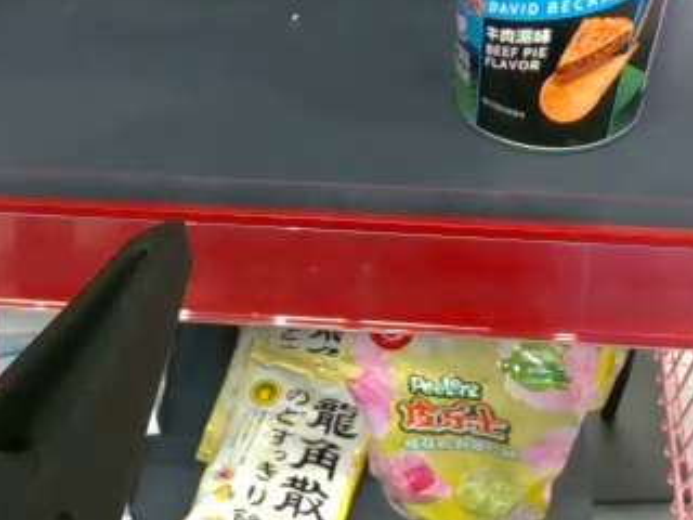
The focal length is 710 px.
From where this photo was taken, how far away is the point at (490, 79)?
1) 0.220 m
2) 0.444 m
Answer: 1)
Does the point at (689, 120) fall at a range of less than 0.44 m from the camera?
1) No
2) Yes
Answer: 2)
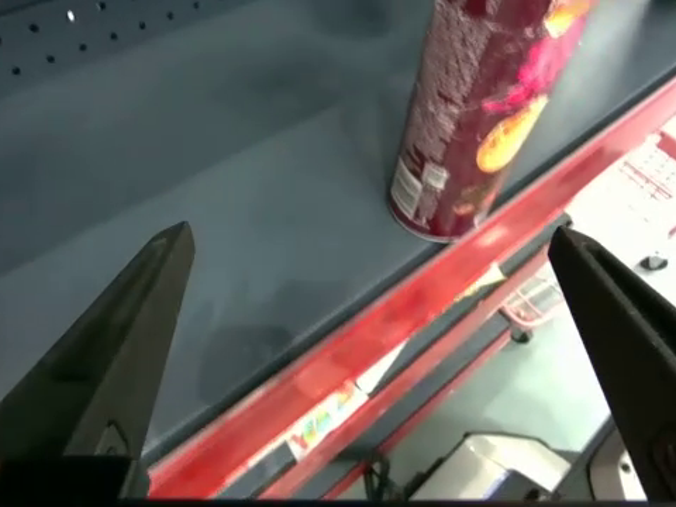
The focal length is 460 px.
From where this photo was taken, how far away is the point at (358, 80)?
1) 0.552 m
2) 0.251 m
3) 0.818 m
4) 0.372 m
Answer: 4)
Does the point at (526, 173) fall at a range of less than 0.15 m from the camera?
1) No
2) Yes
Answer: 1)
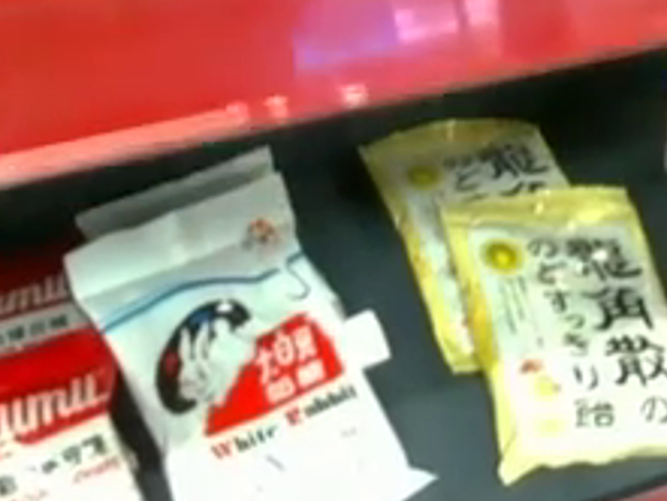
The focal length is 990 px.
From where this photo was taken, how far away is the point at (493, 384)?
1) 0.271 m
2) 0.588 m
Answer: 2)
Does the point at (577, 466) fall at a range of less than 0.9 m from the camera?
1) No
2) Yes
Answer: 2)
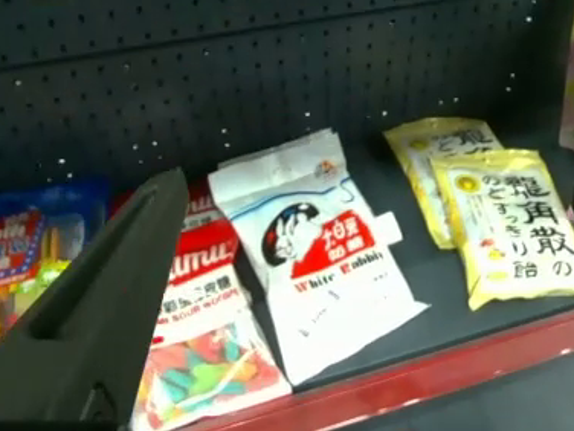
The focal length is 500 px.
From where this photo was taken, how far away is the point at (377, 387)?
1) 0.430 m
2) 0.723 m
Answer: 1)
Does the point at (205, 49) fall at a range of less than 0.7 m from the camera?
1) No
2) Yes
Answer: 2)
